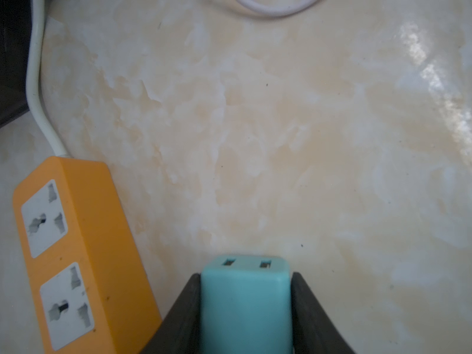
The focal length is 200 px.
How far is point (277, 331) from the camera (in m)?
0.076
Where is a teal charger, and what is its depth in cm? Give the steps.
Pixel: (245, 283)
Edges: (201, 304), (290, 304)
Apparent size = 290 - 201 = 89 px
Real size ≈ 3.6 cm
Depth = focal length · real size / apparent size = 200 · 3.6 / 89 = 8.1 cm
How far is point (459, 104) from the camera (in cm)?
8.7
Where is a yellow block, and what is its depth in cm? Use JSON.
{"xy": [109, 290], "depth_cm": 10.4}
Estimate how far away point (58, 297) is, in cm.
10.6
